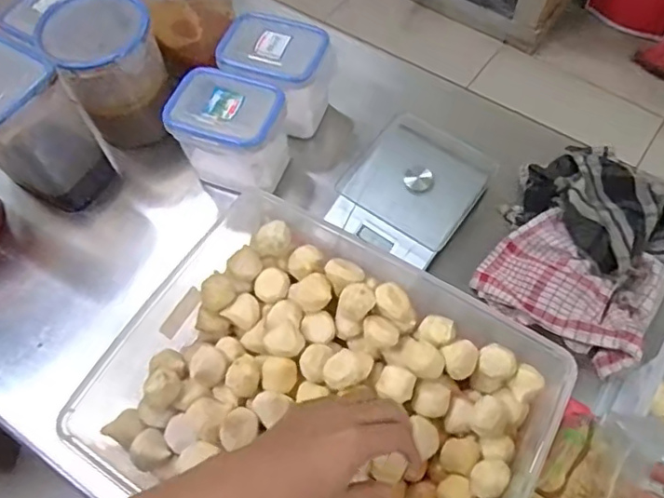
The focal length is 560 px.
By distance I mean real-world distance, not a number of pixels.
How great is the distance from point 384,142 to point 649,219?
0.325 m

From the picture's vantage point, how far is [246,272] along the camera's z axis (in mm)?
583

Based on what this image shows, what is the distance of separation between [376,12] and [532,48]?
0.582 m

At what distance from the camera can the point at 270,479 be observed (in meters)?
0.387

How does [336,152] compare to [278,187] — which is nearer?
[278,187]

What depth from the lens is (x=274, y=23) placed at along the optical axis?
68.7cm

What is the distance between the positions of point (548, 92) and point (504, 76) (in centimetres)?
15.3

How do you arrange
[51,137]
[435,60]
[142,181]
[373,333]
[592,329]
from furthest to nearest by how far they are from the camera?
[435,60] > [142,181] > [51,137] > [592,329] > [373,333]

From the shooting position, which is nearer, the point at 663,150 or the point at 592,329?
the point at 592,329

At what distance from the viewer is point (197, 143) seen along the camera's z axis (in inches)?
24.79

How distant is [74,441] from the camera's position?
479 mm

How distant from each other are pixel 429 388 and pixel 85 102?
52.6 cm

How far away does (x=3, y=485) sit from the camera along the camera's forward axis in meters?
1.375

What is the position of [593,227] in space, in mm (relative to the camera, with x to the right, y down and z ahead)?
(293, -24, 607)

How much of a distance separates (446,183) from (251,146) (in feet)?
0.752

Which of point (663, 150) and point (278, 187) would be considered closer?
point (278, 187)

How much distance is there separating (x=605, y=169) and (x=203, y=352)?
49.4 cm

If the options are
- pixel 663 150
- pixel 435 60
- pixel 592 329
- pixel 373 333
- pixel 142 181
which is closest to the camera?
pixel 373 333

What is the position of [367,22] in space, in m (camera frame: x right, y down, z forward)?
(0.134, -0.843, 2.063)

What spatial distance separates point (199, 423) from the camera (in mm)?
511

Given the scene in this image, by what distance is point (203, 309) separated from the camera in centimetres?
57.9

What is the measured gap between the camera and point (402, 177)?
669mm

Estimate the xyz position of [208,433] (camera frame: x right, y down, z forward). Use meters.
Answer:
(-0.108, 0.162, 0.502)
